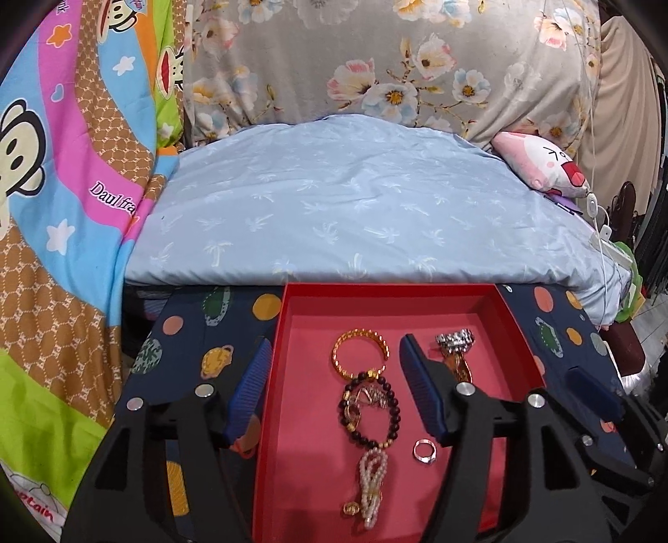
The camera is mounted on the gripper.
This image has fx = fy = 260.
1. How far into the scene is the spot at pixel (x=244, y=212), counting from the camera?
Estimated at 0.384 m.
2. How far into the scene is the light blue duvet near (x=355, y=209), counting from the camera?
Estimated at 0.406 m.
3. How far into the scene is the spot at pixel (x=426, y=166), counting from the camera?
Estimated at 0.634 m.
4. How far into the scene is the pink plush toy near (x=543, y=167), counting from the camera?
Estimated at 0.617 m.
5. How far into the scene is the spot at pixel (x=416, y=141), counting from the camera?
Estimated at 0.804 m.
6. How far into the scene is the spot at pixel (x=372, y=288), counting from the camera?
Estimated at 0.259 m.
